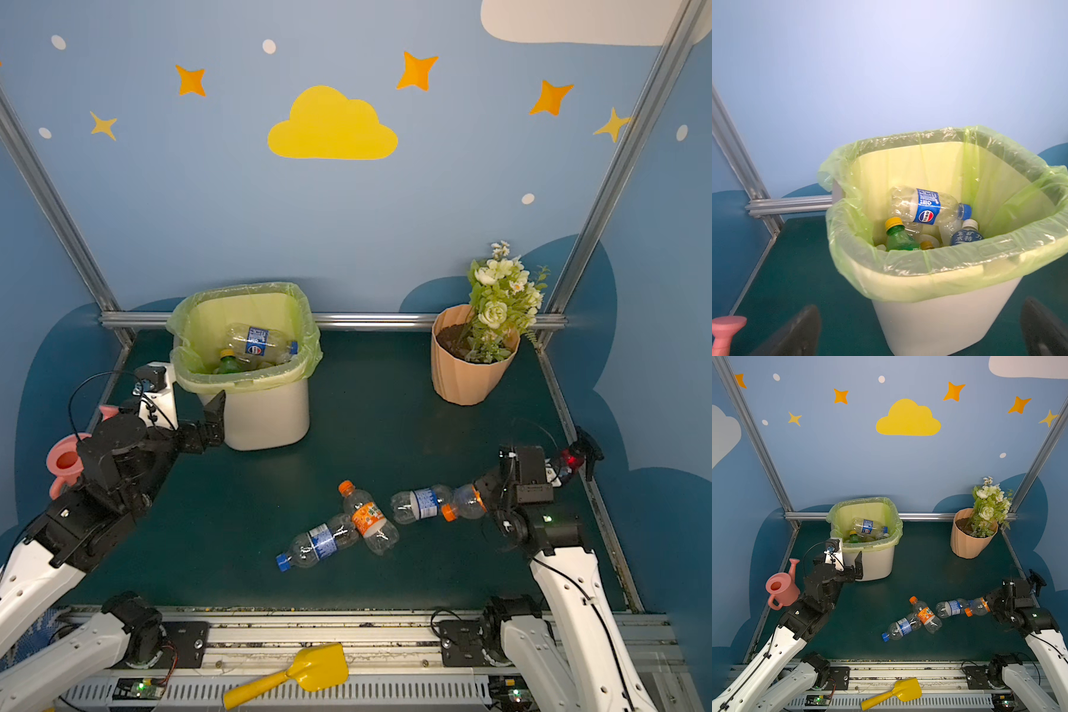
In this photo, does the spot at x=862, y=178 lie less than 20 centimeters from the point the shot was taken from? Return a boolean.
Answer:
False
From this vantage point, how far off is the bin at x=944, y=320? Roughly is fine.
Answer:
23 centimeters
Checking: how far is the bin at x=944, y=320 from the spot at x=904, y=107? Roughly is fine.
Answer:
41 centimeters
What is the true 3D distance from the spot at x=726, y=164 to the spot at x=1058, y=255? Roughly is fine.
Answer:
65 centimeters
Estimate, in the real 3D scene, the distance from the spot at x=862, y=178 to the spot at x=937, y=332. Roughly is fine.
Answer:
23 centimeters
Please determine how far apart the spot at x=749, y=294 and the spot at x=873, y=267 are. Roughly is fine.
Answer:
46 centimeters
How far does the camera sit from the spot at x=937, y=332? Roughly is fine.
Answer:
24 centimeters
